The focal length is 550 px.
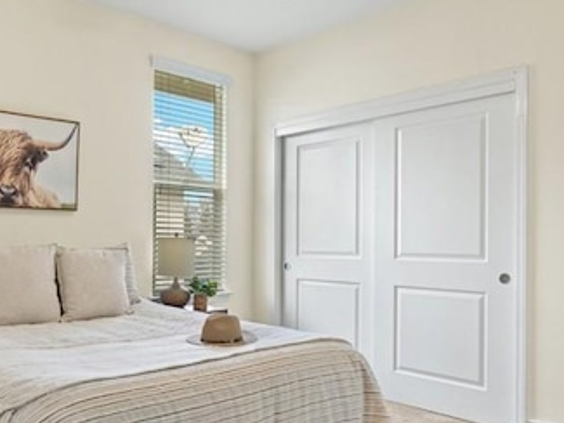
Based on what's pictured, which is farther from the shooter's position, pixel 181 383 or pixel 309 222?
pixel 309 222

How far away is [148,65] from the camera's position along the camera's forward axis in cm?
395

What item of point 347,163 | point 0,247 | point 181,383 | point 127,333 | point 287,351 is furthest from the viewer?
point 347,163

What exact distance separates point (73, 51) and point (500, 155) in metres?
2.72

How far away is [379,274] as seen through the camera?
3985 mm

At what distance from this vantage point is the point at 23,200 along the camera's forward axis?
316 cm

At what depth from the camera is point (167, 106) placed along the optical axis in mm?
4110

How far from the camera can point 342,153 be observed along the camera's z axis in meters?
4.28

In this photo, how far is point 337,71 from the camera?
14.0ft

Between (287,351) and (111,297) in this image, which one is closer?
(287,351)

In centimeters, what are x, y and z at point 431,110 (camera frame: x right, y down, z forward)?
(92, -63, 381)

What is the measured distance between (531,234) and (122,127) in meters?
2.62

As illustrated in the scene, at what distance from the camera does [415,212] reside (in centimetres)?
384

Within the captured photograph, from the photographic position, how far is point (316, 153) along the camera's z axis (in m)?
4.44

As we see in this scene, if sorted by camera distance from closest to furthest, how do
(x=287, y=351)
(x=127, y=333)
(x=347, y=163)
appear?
1. (x=287, y=351)
2. (x=127, y=333)
3. (x=347, y=163)

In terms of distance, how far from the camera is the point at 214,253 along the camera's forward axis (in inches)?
173

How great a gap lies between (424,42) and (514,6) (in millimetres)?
534

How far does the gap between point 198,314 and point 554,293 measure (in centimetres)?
193

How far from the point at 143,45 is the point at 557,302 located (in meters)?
3.07

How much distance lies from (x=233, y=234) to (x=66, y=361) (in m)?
2.88

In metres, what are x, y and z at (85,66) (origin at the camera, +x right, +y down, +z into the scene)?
(-1.32, -0.97, 3.59)

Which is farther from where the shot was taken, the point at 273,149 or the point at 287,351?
the point at 273,149

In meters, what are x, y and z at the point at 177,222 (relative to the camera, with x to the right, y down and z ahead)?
(-0.81, 0.09, 4.13)
